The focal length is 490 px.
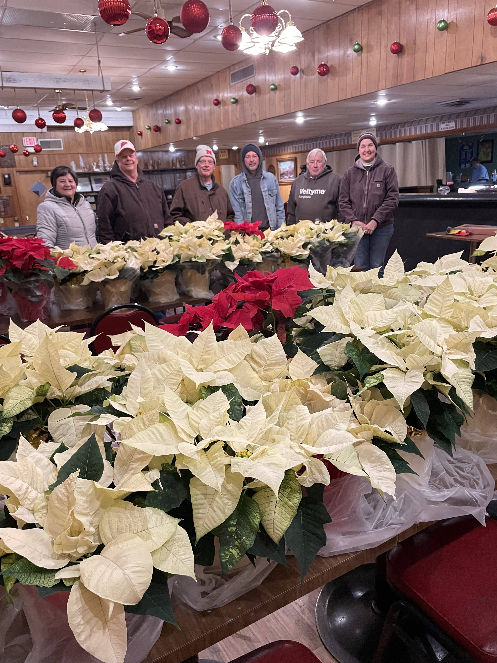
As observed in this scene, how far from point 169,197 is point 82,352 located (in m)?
9.64

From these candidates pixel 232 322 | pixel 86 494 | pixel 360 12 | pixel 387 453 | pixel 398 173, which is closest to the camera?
pixel 86 494

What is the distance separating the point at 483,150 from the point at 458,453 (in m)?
9.10

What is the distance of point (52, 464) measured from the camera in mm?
700

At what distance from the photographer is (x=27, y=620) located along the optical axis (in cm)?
68

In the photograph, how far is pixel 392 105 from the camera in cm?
615

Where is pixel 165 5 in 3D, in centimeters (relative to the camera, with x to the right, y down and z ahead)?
(-76, -297, 443)

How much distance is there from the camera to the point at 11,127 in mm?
9672

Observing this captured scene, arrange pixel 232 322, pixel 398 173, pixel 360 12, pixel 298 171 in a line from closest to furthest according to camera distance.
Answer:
pixel 232 322 → pixel 360 12 → pixel 398 173 → pixel 298 171

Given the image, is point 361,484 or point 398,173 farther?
point 398,173

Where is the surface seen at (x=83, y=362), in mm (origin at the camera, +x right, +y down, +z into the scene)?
(-343, 65, 1010)

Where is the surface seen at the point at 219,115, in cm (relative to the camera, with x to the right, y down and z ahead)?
(-44, -335, 753)

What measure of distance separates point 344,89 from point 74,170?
7234 mm

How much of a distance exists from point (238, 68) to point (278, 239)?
16.2ft

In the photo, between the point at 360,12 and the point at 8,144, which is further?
the point at 8,144

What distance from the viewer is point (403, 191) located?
8.98 m

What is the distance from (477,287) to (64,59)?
643cm

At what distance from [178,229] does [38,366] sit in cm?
228

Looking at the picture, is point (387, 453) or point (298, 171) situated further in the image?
point (298, 171)

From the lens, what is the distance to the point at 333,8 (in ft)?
15.8

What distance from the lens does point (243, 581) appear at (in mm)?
759

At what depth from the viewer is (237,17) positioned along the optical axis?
4.79 m

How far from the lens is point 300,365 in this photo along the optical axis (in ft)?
2.93
